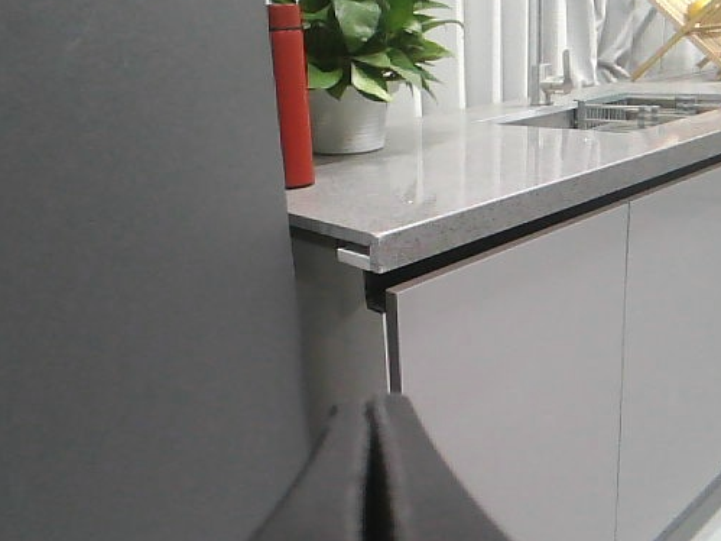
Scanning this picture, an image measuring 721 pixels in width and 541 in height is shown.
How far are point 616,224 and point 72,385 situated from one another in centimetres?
77.2

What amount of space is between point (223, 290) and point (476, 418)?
16.18 inches

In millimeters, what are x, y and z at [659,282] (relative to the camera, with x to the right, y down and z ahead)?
(474, 19, 1134)

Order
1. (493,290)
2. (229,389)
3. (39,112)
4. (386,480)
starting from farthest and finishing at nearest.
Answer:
1. (493,290)
2. (229,389)
3. (39,112)
4. (386,480)

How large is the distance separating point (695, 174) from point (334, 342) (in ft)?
2.328

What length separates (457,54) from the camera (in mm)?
1741

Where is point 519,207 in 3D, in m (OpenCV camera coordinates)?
(0.191, -0.076, 0.853)

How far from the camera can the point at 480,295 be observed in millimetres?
825

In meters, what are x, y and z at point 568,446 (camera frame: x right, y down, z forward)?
(0.298, 0.251, 1.033)

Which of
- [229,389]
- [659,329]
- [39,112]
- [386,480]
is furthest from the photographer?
[659,329]

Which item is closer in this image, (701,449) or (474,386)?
(474,386)

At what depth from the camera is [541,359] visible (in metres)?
0.940

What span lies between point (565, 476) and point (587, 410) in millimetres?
100

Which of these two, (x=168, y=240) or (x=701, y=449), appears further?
(x=701, y=449)

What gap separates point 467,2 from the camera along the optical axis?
1.735 m

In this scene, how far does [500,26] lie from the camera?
71.49 inches

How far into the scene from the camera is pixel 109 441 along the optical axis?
1.723 feet

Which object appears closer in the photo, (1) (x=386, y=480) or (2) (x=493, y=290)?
(1) (x=386, y=480)

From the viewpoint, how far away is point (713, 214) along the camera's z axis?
1.226 metres

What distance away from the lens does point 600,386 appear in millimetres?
1066

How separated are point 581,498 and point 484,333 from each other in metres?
0.407

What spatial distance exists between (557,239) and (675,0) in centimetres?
168.6

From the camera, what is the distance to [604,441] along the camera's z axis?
1111 millimetres
